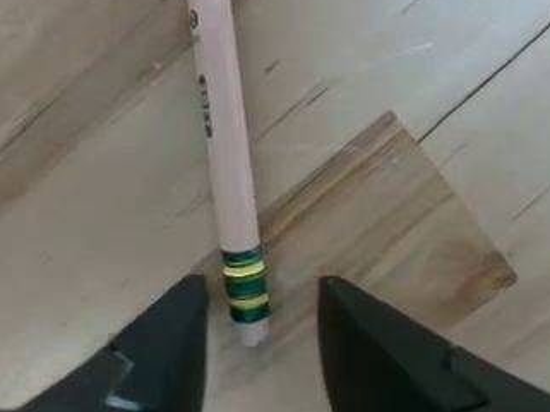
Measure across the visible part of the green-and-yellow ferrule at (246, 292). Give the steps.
Physical size ≈ 1.4 cm
Endpoints: (241, 252), (250, 322)
Size in the image = sqrt((250 - 241)^2 + (322 - 252)^2) = 71 px
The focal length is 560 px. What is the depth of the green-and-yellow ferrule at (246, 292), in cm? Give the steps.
Depth = focal length * physical size / size in the image = 560 * 1.4 / 71 = 11.0 cm
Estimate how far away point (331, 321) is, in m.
0.09
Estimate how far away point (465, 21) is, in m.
0.10
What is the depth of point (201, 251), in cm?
10.7
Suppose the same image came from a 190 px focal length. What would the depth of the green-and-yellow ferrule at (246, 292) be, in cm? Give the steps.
Depth = focal length * physical size / size in the image = 190 * 1.4 / 71 = 3.7 cm
